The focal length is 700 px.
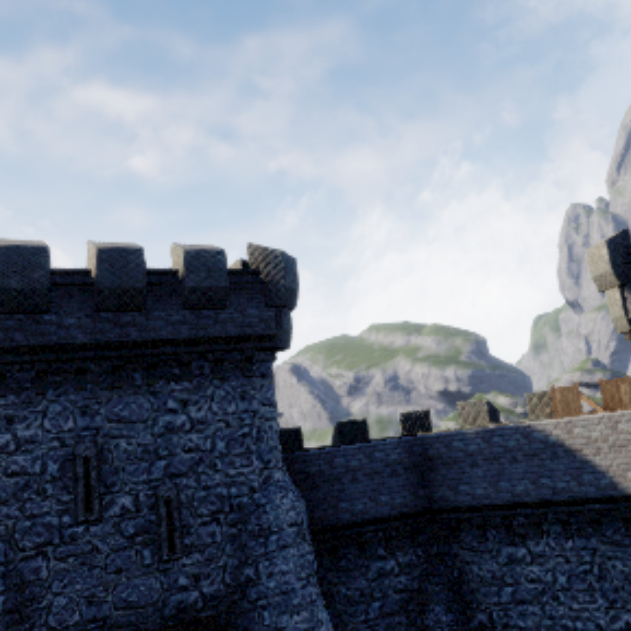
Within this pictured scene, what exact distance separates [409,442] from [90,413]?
11270 mm

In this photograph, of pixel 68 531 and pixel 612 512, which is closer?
pixel 68 531

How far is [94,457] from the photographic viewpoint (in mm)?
20239

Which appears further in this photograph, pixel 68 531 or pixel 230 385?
pixel 230 385

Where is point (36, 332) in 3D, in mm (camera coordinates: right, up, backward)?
(-7489, -406, -19794)

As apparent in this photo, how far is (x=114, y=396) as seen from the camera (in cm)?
2087

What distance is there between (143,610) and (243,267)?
11.2 meters

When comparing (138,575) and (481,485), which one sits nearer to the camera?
(138,575)

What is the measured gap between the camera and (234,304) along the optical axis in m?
22.5

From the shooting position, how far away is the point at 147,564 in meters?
20.4

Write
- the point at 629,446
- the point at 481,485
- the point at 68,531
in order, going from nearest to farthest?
1. the point at 68,531
2. the point at 629,446
3. the point at 481,485

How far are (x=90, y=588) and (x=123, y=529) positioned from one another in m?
1.60

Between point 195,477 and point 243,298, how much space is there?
5.60 metres

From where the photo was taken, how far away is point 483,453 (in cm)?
2457

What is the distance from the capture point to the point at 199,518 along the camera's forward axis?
21292 millimetres

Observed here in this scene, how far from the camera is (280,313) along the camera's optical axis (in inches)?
906

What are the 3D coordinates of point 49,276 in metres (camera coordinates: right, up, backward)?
(-7.16, 1.13, -19.70)

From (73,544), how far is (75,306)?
6.37 meters

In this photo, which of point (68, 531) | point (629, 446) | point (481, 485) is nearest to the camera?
point (68, 531)

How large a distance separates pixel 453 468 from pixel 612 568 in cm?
602

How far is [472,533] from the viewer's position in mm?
25106

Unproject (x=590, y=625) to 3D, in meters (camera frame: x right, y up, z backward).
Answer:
(9.00, -10.01, -22.74)

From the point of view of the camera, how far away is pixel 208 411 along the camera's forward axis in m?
22.0
